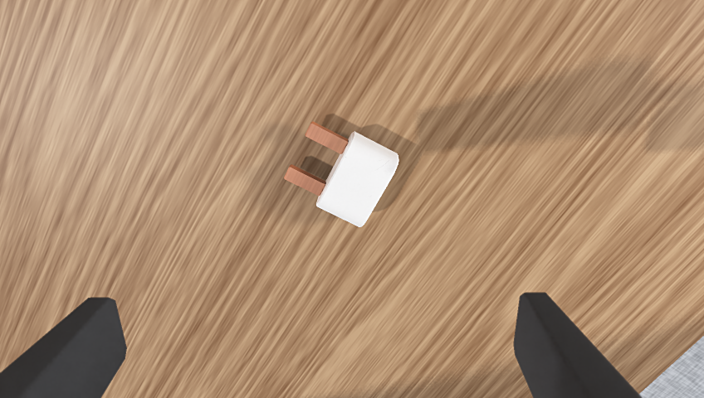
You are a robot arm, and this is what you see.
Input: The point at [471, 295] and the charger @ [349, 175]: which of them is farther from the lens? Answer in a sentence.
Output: The point at [471, 295], it's more distant.
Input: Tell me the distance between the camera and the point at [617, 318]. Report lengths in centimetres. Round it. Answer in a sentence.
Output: It's roughly 25 centimetres from the lens.
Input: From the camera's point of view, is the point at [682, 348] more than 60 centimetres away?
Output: no
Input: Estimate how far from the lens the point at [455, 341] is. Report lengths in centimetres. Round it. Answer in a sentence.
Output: That's 26 centimetres.
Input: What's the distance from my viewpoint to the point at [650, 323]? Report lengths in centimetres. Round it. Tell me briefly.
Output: Maybe 25 centimetres.
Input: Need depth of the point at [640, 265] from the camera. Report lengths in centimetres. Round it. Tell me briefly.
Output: Around 24 centimetres.
